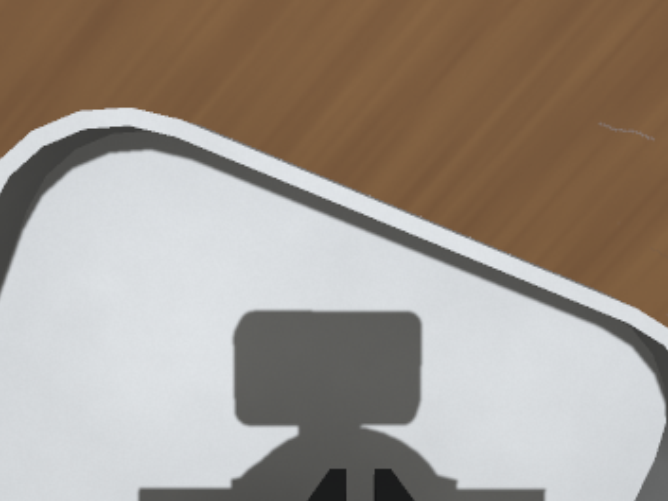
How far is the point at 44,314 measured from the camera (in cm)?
19.8

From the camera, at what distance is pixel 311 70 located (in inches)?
7.59

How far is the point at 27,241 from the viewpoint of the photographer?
0.642 feet

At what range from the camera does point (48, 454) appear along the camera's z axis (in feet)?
0.664

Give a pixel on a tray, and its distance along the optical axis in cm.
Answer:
(258, 373), 19.9 cm

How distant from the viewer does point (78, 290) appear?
19.7 cm

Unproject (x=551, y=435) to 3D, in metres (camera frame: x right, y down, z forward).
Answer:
(0.062, 0.053, 0.200)

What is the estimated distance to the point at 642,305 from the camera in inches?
7.83

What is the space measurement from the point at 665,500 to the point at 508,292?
7.1 cm

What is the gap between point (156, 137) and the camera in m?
0.192

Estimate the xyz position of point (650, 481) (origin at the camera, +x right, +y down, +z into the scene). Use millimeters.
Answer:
(91, 66, 199)

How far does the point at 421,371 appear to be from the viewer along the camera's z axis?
0.652ft
